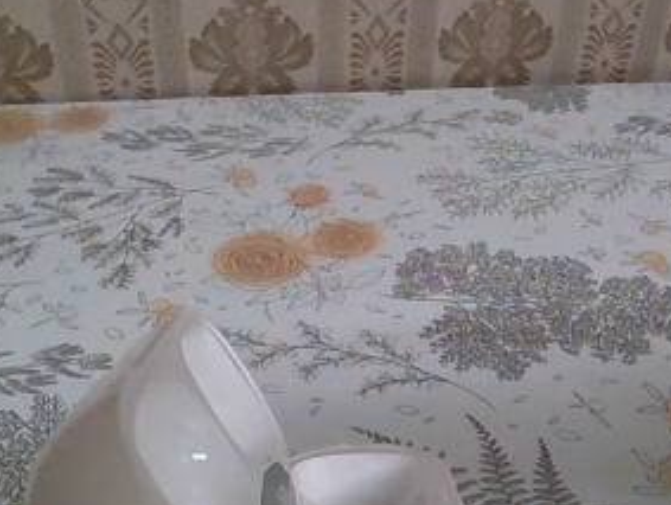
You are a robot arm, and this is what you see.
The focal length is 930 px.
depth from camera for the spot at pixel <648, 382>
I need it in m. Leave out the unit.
0.357

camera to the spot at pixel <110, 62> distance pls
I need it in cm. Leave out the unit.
52.5

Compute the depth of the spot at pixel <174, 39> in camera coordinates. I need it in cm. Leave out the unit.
52.3

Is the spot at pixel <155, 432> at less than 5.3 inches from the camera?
Yes

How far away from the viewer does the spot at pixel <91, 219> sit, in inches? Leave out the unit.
17.3

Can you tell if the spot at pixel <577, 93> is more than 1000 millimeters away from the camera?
No

